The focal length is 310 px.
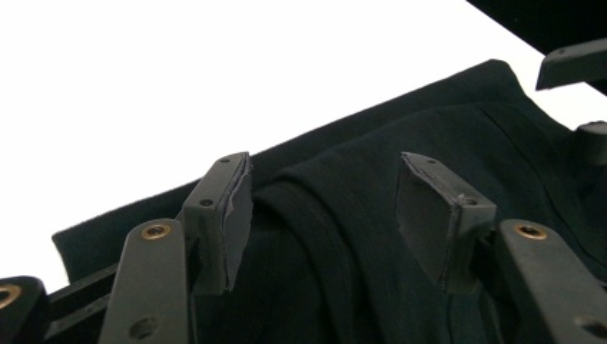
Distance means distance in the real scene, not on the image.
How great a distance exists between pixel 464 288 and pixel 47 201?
0.174m

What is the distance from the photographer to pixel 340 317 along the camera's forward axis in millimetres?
118

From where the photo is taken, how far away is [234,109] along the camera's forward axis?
20.3cm

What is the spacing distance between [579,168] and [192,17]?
0.998 feet

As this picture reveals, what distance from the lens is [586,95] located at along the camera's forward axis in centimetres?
33.4

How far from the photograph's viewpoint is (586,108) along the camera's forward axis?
0.320 meters

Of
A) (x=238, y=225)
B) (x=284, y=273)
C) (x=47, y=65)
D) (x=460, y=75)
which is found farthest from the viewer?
(x=460, y=75)

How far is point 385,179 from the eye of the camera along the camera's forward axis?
0.175 metres

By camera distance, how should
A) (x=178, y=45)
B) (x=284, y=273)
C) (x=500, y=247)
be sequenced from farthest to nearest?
(x=178, y=45)
(x=284, y=273)
(x=500, y=247)

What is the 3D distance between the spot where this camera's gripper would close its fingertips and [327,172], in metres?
0.050

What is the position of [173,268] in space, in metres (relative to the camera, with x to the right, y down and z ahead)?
(-0.024, 0.019, 0.059)

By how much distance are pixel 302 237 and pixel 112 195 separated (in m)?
0.098

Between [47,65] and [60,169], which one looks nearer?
[60,169]

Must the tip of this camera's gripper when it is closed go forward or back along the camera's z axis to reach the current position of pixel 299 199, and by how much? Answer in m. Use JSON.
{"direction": "forward", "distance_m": 0.031}

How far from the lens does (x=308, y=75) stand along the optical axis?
240mm

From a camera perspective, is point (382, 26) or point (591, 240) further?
point (382, 26)

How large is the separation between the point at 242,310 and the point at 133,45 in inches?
7.78

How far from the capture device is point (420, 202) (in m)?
0.090

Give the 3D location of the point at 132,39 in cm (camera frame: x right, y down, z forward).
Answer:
(-12.0, -9.3, 21.7)

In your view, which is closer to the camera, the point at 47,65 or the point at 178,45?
the point at 47,65

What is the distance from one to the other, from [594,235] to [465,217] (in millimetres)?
201

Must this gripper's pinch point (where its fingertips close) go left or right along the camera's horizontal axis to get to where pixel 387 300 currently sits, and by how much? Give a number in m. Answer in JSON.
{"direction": "right", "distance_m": 0.026}

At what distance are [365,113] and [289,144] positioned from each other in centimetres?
6.5

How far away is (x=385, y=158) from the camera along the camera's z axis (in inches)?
7.21

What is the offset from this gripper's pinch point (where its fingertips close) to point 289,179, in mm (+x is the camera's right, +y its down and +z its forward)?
(-17, -3, 41)

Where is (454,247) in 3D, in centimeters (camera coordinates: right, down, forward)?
(3.8, 1.9, 7.7)

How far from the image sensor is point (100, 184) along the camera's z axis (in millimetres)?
154
